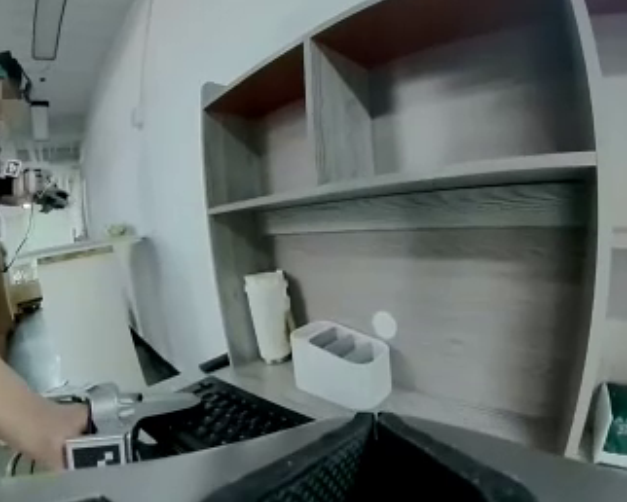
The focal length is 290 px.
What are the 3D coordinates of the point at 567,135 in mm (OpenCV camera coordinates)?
(287, -142, 251)

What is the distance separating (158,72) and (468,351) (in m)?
1.53

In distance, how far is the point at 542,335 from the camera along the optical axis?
29.6cm

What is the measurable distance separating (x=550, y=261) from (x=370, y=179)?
24.1 cm

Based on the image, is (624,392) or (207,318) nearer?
(624,392)

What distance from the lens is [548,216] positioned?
274 millimetres

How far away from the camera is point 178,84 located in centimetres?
100.4

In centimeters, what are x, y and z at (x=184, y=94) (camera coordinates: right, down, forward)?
(-46.7, -54.4, 96.5)

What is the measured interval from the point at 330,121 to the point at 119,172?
1.93 meters

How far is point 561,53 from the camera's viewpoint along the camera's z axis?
237mm

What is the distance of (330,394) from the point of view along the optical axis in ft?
1.50

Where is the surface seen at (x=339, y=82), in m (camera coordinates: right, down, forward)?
(0.030, -0.240, 0.390)

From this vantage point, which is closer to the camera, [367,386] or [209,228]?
[367,386]

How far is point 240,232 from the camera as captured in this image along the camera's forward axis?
636mm

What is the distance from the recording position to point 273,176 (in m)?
0.64

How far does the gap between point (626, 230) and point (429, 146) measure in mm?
276

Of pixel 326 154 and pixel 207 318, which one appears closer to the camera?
pixel 326 154

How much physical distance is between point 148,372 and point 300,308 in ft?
4.91

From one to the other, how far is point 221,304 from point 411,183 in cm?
46.6

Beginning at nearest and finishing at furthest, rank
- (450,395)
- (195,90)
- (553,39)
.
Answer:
(553,39), (450,395), (195,90)

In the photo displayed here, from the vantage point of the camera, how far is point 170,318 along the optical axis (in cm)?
131.4

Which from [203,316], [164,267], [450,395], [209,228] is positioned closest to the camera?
[450,395]

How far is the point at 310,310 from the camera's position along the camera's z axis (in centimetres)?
60.7
